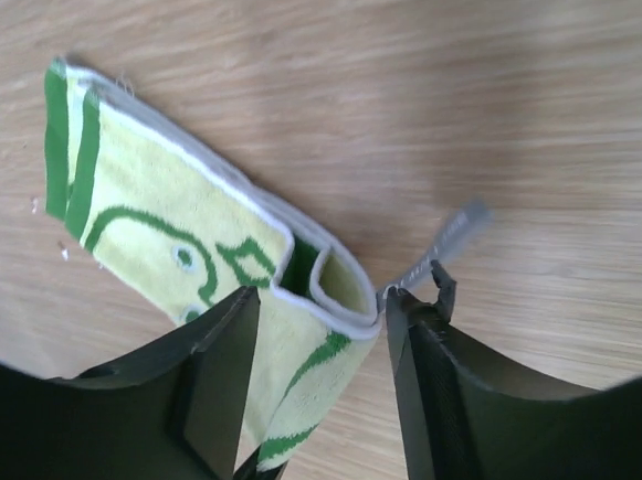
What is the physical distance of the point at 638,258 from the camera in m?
0.149

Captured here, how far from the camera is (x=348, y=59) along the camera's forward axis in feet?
0.560

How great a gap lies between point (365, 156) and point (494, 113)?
55 millimetres

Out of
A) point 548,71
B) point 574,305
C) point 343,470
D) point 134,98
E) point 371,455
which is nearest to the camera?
point 548,71

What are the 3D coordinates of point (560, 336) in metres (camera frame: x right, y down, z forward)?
(0.100, 0.040, 0.176)

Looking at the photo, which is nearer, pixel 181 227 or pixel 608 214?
pixel 608 214

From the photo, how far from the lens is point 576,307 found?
168 millimetres

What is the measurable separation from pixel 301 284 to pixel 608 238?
0.422 ft

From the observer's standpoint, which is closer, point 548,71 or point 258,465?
point 548,71

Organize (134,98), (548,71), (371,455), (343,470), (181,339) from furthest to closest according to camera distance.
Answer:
1. (343,470)
2. (371,455)
3. (134,98)
4. (548,71)
5. (181,339)

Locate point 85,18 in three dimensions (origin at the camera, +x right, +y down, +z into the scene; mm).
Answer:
(-126, -119, 232)

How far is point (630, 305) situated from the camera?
0.516 feet

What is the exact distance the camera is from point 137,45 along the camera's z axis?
0.223 m

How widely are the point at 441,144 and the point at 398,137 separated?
18 millimetres

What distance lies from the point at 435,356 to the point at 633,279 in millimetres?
111

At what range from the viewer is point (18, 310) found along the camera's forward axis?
1.574 feet

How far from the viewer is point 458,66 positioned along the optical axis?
0.499 ft

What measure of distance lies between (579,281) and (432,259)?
0.057 m

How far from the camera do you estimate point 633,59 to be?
0.127 meters

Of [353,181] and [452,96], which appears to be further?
[353,181]

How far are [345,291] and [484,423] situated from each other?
0.454ft

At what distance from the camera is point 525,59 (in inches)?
5.55

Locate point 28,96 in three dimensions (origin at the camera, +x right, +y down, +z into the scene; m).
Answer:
(-0.196, -0.096, 0.291)
